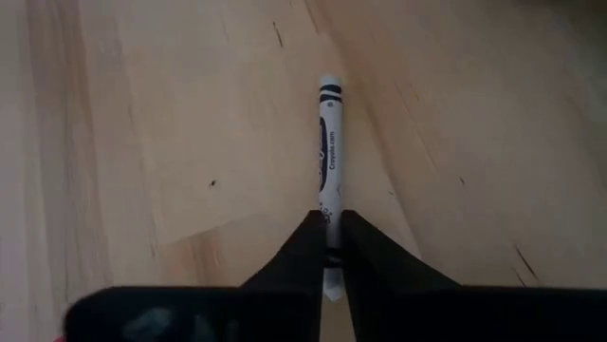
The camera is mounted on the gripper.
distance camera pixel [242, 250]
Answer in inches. ~4.3 in.
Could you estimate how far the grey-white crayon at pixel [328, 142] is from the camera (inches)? ~4.3 in.
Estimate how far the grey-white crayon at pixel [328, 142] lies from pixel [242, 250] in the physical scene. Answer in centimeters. ~4.9 cm.
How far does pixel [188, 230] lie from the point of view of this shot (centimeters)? ~11.3 cm.
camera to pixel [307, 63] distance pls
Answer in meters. ~0.123 m.
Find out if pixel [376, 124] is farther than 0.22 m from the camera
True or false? False.
